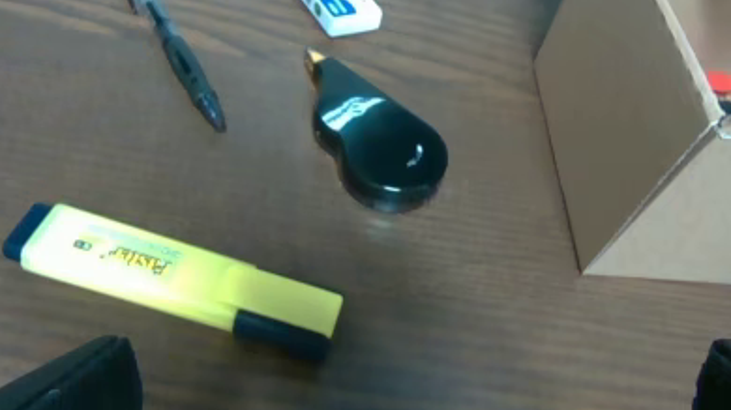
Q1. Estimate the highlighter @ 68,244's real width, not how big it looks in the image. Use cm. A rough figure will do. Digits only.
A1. 2

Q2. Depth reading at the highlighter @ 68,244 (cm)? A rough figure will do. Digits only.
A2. 21

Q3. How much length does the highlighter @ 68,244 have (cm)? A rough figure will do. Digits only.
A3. 11

